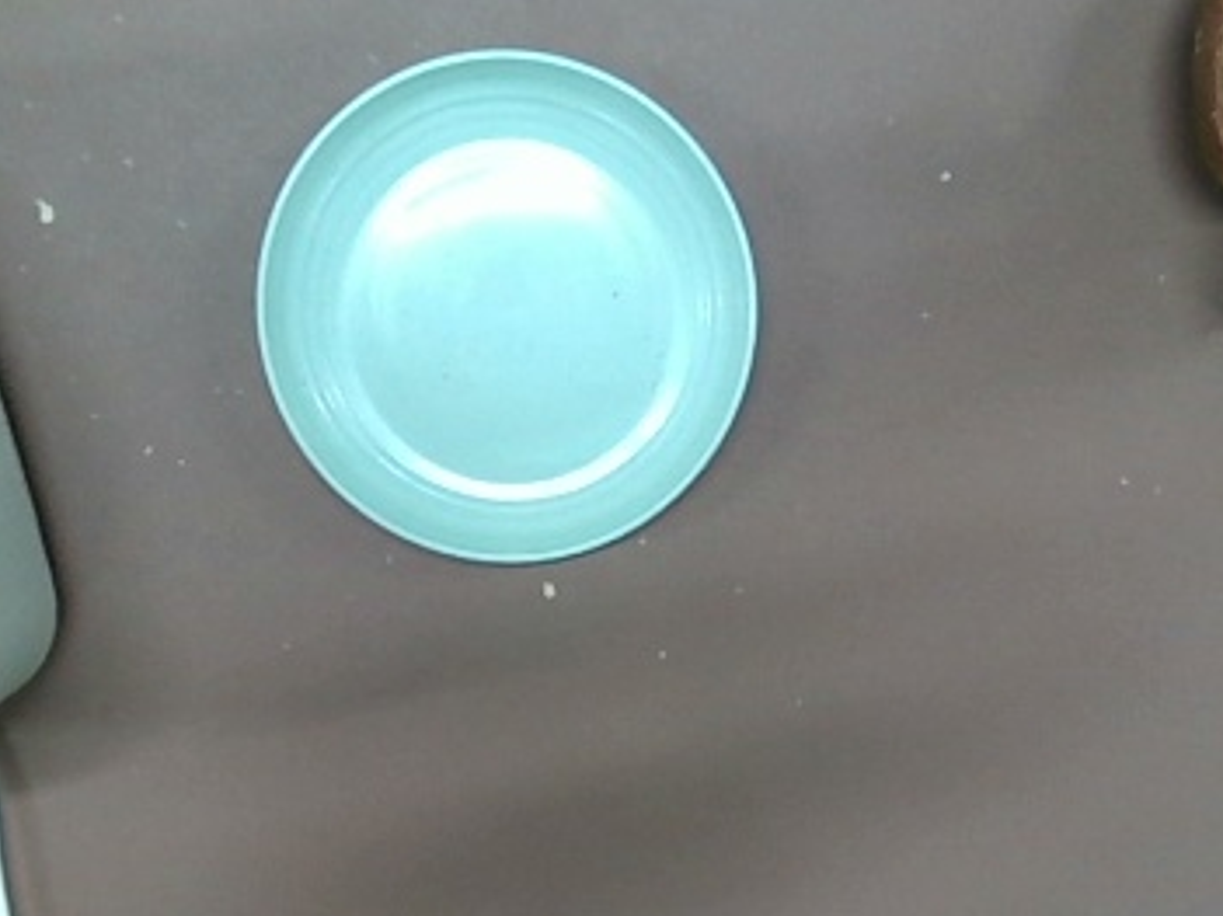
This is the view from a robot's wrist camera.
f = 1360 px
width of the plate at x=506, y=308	0.20 m
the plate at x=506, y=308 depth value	0.55 m
